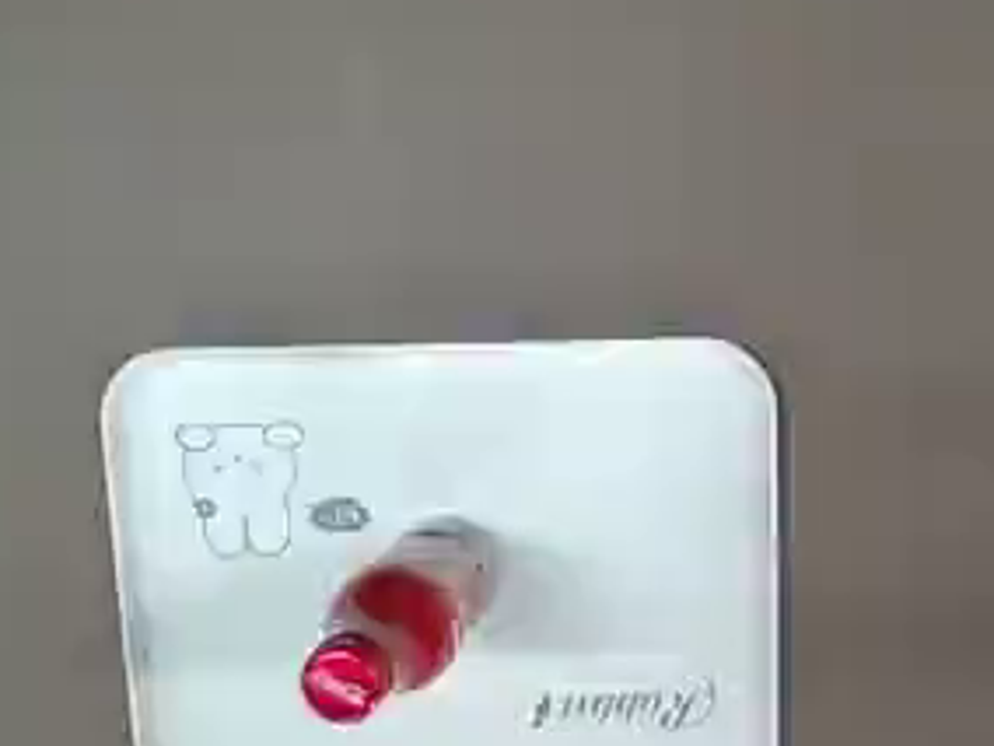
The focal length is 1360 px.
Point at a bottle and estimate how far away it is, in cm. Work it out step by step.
Position in the image: (414, 604)
Endpoints: (355, 576), (446, 667)
Apparent size = sqrt((446 - 355)**2 + (667 - 576)**2) = 129 px
Physical size ~ 4.9 cm
Distance = focal length * physical size / apparent size = 1360 * 4.9 / 129 = 51.7 cm
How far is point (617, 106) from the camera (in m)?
0.59
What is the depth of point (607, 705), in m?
0.65
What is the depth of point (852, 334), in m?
0.61
